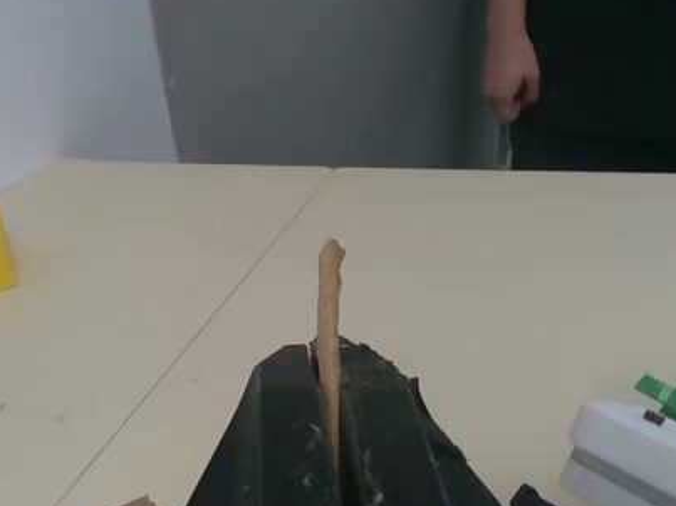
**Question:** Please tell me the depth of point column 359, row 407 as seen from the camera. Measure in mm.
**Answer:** approximately 72 mm

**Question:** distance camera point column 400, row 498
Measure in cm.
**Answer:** approximately 6.1 cm

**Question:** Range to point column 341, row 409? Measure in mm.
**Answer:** approximately 73 mm

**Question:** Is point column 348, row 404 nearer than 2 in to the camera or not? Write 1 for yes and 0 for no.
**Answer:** 0

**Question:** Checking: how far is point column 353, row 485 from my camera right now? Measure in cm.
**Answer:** approximately 6.4 cm

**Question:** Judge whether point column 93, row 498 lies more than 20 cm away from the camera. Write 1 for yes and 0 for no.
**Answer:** 1

